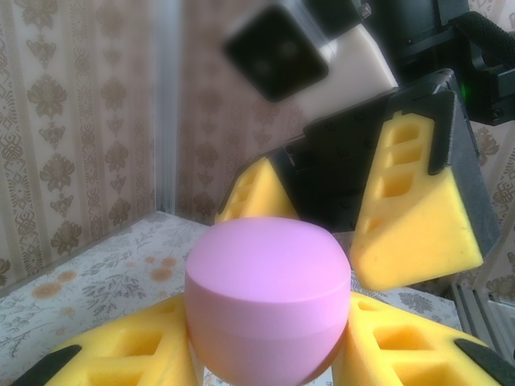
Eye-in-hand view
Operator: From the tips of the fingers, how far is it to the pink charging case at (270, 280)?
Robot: about 34mm
